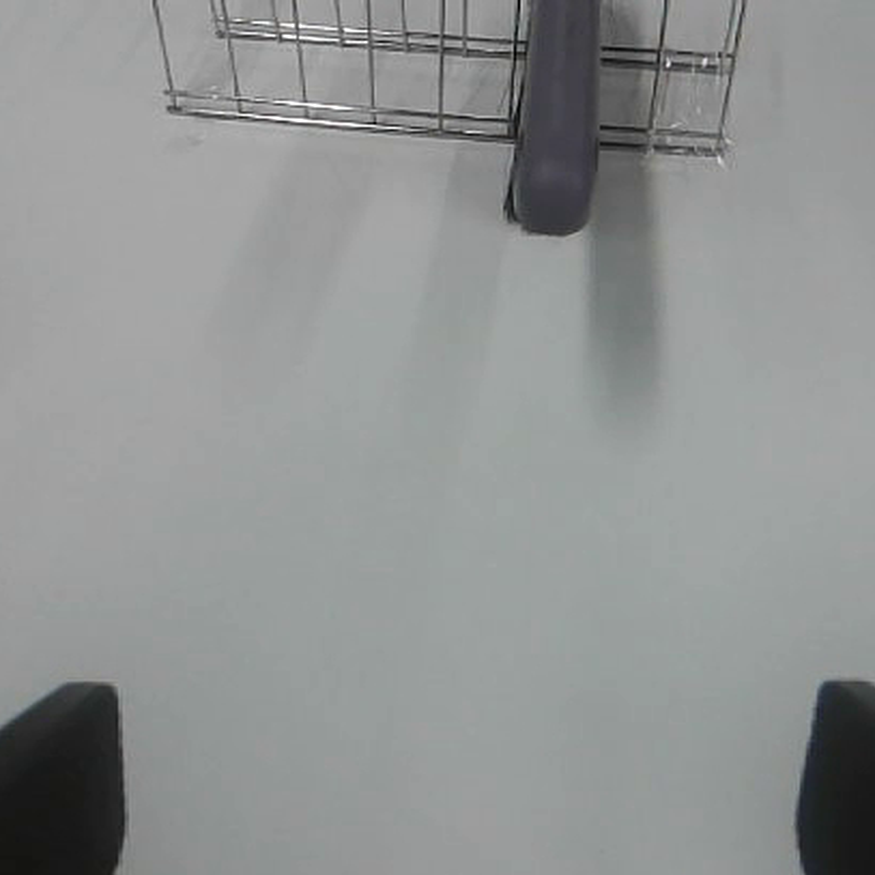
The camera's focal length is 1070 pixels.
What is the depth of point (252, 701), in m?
0.375
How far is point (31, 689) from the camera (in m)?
0.378
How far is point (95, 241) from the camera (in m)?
0.521
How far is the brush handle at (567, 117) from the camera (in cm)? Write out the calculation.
Real size ≈ 2.8 cm
Edge pixels: (518, 112), (597, 121)
Size in pixels = √((597 - 518)² + (121 - 112)²) = 80 px
Distance = focal length × real size / size in pixels = 1070 × 2.8 / 80 = 37.5 cm
